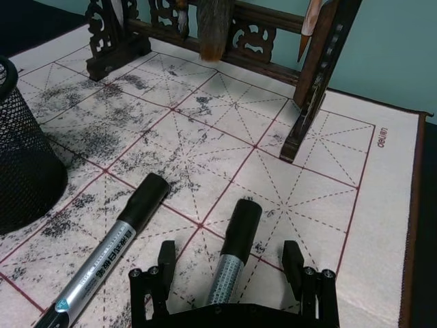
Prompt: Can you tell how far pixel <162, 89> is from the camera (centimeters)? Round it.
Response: About 33 centimeters.

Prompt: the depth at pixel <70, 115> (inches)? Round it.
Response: 11 inches or so.

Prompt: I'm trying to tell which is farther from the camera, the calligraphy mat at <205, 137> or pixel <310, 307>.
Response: Probably the calligraphy mat at <205, 137>.

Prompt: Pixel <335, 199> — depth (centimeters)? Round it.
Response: Looks like 23 centimeters.

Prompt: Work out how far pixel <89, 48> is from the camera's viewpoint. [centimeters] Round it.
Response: I'd say 39 centimeters.

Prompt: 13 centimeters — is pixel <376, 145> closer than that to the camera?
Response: No.

